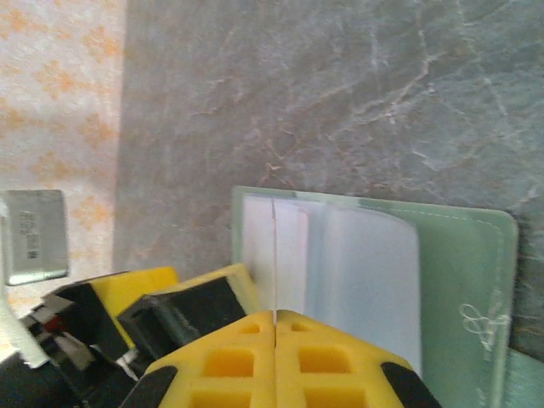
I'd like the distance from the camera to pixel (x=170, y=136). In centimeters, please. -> 35.1 cm.
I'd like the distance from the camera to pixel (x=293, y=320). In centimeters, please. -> 8.4 cm.
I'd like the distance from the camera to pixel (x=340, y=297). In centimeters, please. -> 14.9 cm.
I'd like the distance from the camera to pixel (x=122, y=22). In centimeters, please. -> 56.9 cm.
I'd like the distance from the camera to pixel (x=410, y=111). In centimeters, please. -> 13.0 cm.
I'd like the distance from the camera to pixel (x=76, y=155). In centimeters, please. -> 55.1 cm.
